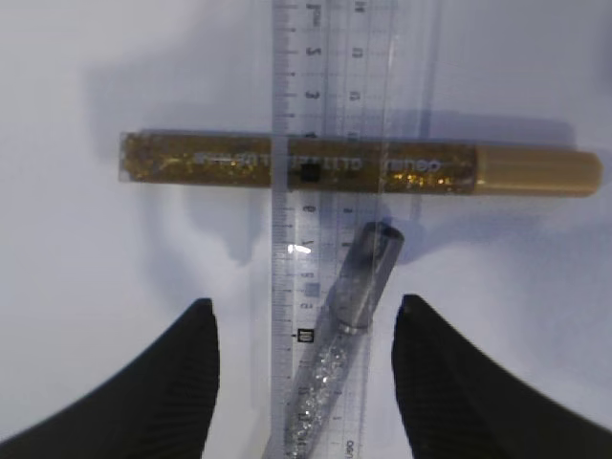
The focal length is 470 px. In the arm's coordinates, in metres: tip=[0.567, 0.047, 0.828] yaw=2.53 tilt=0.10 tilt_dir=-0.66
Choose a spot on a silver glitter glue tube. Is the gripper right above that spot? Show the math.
Silver glitter glue tube: at (354, 296)
Spot straight below the gripper: (308, 273)
Error right in the image ≈ 0.014 m
Error up in the image ≈ -0.007 m
Image right, in the arm's axes = (cos(yaw), sin(yaw)) = (cos(2.53), sin(2.53)) = (-0.819, 0.574)
Image up, in the arm's axes = (-sin(yaw), cos(yaw)) = (-0.574, -0.819)
Move = error right × image right + error up × image up = 0.014 × (-0.819, 0.574) + (-0.007) × (-0.574, -0.819) = (-0.007, 0.014) m
Goal = tip + move = (0.567, 0.047) + (-0.007, 0.014) = (0.560, 0.061) m
Distance to move = √((-0.007)² + 0.014²) = 0.016 m
Lined up (within 0.02 m)? 0.016 < 0.02, so yes
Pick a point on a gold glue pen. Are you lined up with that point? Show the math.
Gold glue pen: at (364, 166)
Spot straight below the gripper: (308, 273)
Error right in the image ≈ 0.014 m
Error up in the image ≈ 0.033 m
Image right, in the arm's axes = (cos(yaw), sin(yaw)) = (cos(2.53), sin(2.53)) = (-0.819, 0.574)
Image up, in the arm's axes = (-sin(yaw), cos(yaw)) = (-0.574, -0.819)
Move = error right × image right + error up × image up = 0.014 × (-0.819, 0.574) + 0.033 × (-0.574, -0.819) = (-0.030, -0.019) m
Goal = tip + move = (0.567, 0.047) + (-0.030, -0.019) = (0.537, 0.028) m
Distance to move = √((-0.030)² + (-0.019)²) = 0.036 m
Lined up (within 0.02 m)? 0.036 ≥ 0.02, so no
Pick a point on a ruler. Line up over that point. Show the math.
Ruler: at (332, 43)
Spot straight below the gripper: (308, 273)
Error right in the image ≈ 0.005 m
Error up in the image ≈ 0.063 m
Image right, in the arm's axes = (cos(yaw), sin(yaw)) = (cos(2.53), sin(2.53)) = (-0.819, 0.574)
Image up, in the arm's axes = (-sin(yaw), cos(yaw)) = (-0.574, -0.819)
Move = error right × image right + error up × image up = 0.005 × (-0.819, 0.574) + 0.063 × (-0.574, -0.819) = (-0.040, -0.049) m
Goal = tip + move = (0.567, 0.047) + (-0.040, -0.049) = (0.527, -0.002) m
Distance to move = √((-0.040)² + (-0.049)²) = 0.063 m
Already lined up (within 0.02 m)? 0.063 ≥ 0.02, so no
